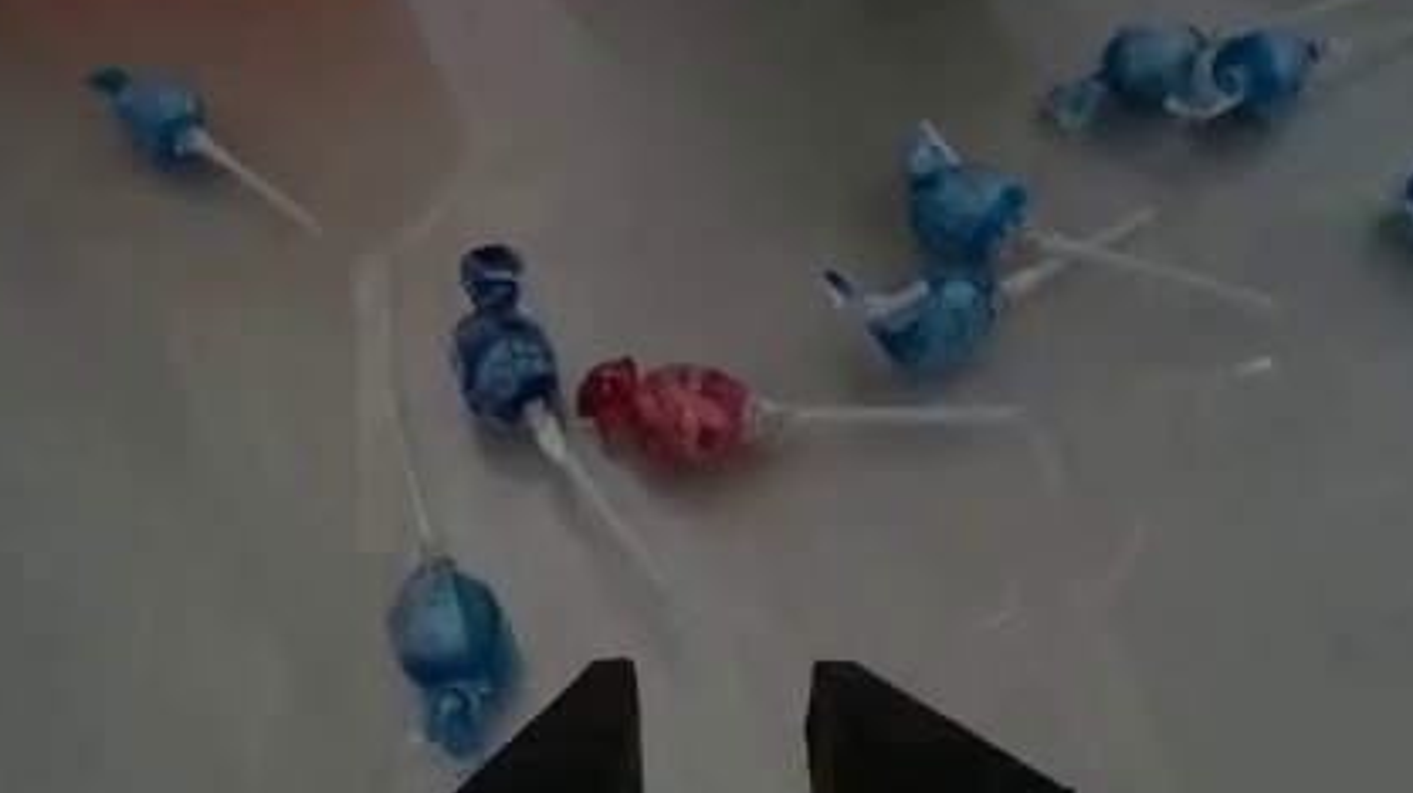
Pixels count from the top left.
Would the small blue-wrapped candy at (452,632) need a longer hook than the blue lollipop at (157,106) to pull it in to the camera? No.
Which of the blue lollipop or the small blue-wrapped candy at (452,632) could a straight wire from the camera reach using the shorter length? The small blue-wrapped candy.
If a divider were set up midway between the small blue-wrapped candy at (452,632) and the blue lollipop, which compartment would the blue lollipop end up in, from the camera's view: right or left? Left.
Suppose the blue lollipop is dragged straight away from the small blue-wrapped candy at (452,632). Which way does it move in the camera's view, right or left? Left.
